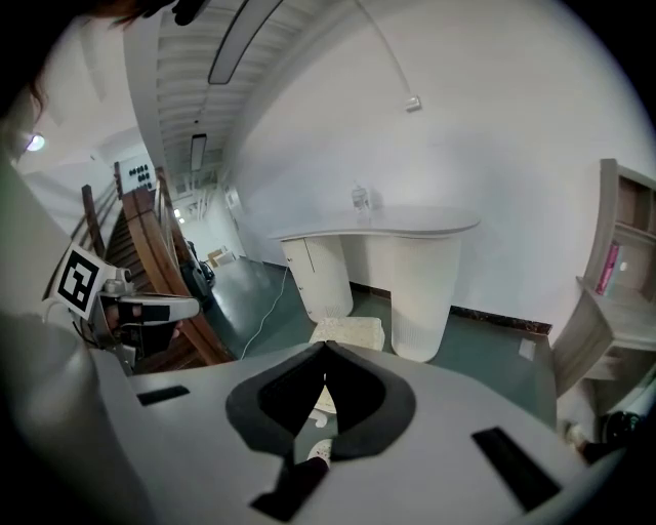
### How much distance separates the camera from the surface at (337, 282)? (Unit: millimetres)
1017 millimetres

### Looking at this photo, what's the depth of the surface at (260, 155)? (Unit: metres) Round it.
1.50 metres

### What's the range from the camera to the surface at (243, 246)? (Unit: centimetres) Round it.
331 centimetres

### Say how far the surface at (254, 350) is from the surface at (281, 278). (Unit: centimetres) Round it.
115 centimetres

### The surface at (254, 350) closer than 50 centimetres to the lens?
no

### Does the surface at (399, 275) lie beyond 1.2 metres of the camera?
no

